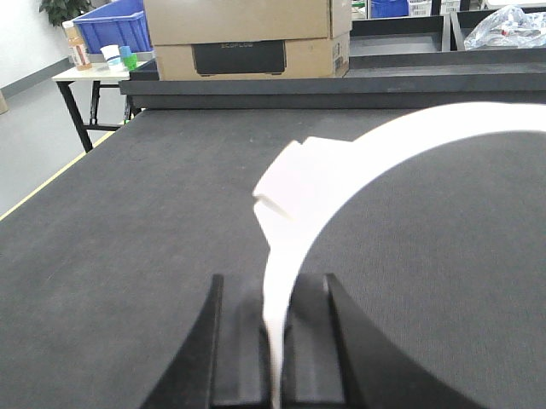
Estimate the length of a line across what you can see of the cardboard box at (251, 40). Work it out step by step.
True size ≈ 49.5 cm
Endpoints: (151, 40), (348, 40)
Size in pixels = 348 - 151 = 197 px
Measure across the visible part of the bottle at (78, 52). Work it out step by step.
True size ≈ 21.4 cm
Endpoints: (69, 21), (84, 69)
Size in pixels = √((84 - 69)² + (69 - 21)²) = 50 px
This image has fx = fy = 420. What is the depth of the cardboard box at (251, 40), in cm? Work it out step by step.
Distance = focal length · true size / size in pixels = 420 · 49.5 / 197 = 105.5 cm
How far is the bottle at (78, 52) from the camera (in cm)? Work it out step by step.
Distance = focal length · true size / size in pixels = 420 · 21.4 / 50 = 179.8 cm
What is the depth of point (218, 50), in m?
1.033
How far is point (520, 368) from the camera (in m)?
0.412
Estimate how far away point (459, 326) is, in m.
0.461
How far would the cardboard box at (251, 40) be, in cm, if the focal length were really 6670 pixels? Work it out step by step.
Distance = focal length · true size / size in pixels = 6670 · 49.5 / 197 = 1676.0 cm
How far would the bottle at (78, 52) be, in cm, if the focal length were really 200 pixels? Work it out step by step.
Distance = focal length · true size / size in pixels = 200 · 21.4 / 50 = 85.6 cm
